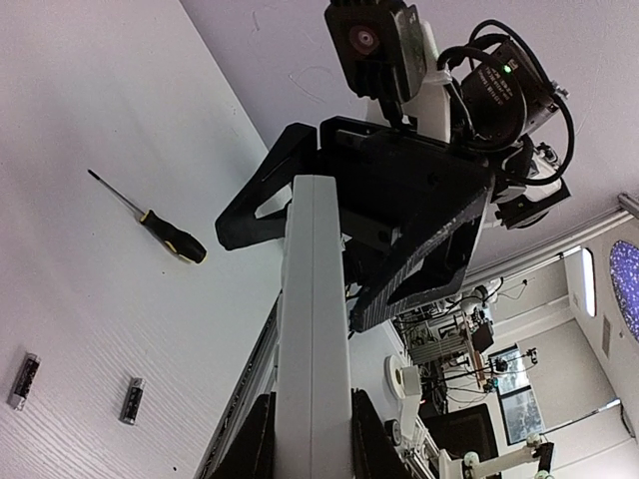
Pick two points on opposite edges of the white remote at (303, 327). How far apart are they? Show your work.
Physical size ≈ 1.9 cm
Edges: (278, 327), (346, 327)
Apparent size = 346 - 278 = 68 px
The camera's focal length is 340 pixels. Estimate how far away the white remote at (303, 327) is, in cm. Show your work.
Distance = focal length × physical size / apparent size = 340 × 1.9 / 68 = 9.5 cm
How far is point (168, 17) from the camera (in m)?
0.515
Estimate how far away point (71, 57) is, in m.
0.292
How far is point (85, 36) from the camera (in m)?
0.318
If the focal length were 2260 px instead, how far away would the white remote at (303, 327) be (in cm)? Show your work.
Distance = focal length × physical size / apparent size = 2260 × 1.9 / 68 = 63.1 cm
